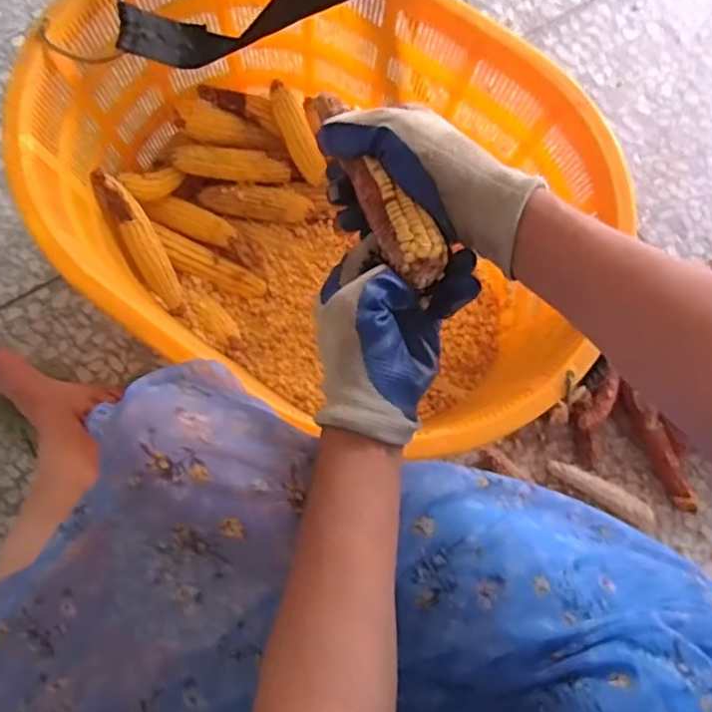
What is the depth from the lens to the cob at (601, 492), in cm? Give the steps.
Edge pixels: (546, 463), (657, 523)
Physical size across the view: about 17.4 cm
Apparent size = sqrt((657 - 546)^2 + (523 - 463)^2) = 126 px
Focal length: about 620 px
Distance from the camera = focal length * physical size / apparent size = 620 * 17.4 / 126 = 85.6 cm
